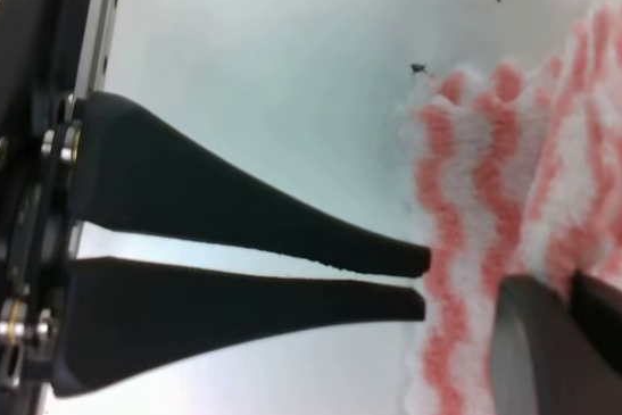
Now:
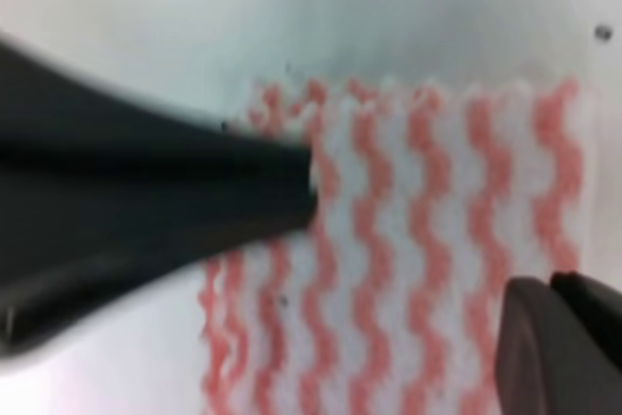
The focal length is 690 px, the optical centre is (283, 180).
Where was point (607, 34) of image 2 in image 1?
out of view
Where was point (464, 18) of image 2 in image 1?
out of view
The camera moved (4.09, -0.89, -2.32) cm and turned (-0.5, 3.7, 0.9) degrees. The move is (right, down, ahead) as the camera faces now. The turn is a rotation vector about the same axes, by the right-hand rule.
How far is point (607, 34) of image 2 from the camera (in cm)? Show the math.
In image 1: out of view, so can't triangulate
Depth by eye ≈ 15.7 cm
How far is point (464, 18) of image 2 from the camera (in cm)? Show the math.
In image 1: out of view, so can't triangulate
Depth by eye ≈ 16.9 cm
